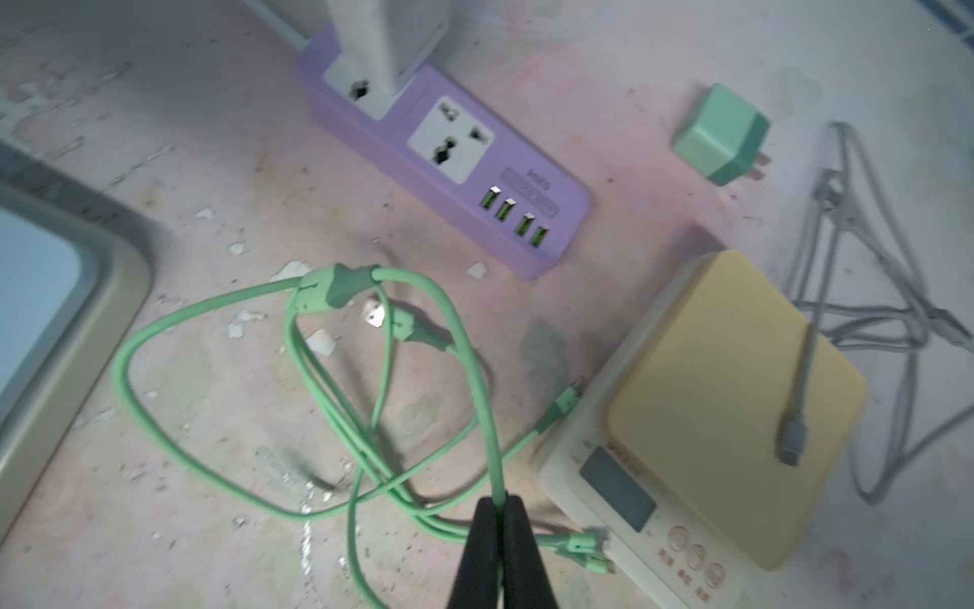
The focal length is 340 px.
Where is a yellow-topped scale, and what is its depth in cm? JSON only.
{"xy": [727, 396], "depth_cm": 19.3}
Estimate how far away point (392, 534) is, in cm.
18.3
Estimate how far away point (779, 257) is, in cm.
25.3
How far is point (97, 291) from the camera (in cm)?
14.7
